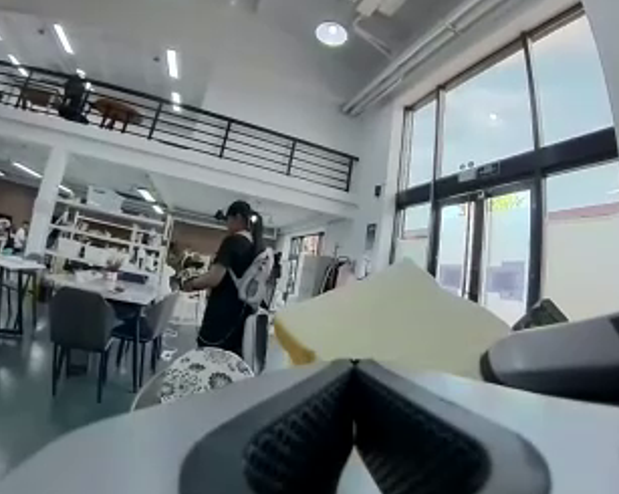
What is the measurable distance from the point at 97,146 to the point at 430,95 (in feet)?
18.11

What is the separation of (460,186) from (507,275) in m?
1.35

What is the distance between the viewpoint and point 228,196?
5.43 m

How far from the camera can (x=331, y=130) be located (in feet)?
18.94

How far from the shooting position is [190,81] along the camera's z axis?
491.4cm

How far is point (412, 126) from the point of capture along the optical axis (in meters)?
4.95

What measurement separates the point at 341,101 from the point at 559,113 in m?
4.24

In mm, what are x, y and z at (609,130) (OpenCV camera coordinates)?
(2804, -1046, 1940)

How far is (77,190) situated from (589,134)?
7.04m

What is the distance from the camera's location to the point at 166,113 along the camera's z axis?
483.7 centimetres

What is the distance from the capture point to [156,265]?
4.79m

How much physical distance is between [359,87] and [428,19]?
7.109 feet

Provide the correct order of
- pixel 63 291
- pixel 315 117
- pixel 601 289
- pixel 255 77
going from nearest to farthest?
pixel 63 291 < pixel 601 289 < pixel 255 77 < pixel 315 117

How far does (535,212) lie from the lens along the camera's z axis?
105.92 inches

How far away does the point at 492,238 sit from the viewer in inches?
126.61

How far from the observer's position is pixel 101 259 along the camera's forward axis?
4311mm

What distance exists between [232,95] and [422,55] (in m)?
3.36

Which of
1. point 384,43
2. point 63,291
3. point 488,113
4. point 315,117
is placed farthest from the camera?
point 315,117

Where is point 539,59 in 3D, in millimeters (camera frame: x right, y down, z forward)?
(2748, -2238, 2657)

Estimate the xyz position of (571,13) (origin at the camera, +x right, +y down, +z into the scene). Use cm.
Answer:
(298.7, -266.8, 215.1)

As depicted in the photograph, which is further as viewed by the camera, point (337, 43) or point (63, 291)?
point (337, 43)

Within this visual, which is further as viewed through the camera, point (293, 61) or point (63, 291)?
point (293, 61)

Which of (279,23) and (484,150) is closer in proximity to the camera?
(484,150)
